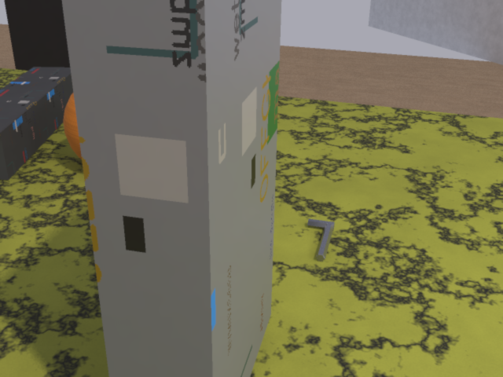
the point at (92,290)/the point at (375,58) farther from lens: the point at (375,58)
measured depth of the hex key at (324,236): 0.36 m
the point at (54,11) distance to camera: 2.81 m
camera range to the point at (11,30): 2.93 m
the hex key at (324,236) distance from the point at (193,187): 0.21 m
